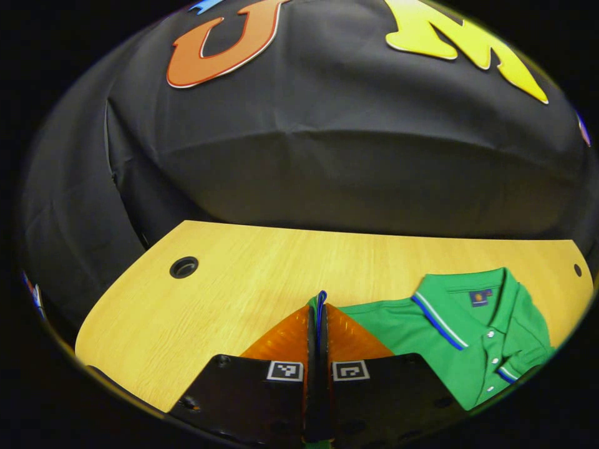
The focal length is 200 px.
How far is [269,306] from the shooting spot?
0.192 m

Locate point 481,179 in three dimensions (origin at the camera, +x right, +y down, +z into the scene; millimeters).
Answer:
(267, -79, 197)

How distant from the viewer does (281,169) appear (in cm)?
28.2

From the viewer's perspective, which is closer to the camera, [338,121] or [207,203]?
[338,121]

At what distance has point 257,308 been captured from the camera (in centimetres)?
18.9

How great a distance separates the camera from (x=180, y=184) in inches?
13.78

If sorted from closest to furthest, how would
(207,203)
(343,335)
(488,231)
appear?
(343,335) → (488,231) → (207,203)

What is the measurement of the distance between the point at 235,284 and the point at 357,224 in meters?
0.202

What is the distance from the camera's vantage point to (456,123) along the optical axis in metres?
0.162

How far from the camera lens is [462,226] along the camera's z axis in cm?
24.4

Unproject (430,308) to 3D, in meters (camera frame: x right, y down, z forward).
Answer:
(0.136, 0.103, 0.160)

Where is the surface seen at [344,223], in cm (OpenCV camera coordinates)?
(7.0, -0.2, 30.7)

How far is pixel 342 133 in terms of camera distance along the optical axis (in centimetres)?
22.6

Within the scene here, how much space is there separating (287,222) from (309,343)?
0.261 meters

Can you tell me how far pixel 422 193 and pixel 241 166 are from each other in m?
0.273

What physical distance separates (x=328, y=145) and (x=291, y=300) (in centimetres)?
21.8

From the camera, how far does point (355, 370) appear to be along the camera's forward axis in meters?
0.058

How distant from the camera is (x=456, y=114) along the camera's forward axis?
0.155 metres

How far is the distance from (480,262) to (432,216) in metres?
0.111

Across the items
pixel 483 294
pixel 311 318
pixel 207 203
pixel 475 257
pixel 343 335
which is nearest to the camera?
pixel 343 335

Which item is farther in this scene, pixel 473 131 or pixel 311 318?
pixel 473 131

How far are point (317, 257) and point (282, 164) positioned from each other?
158 mm
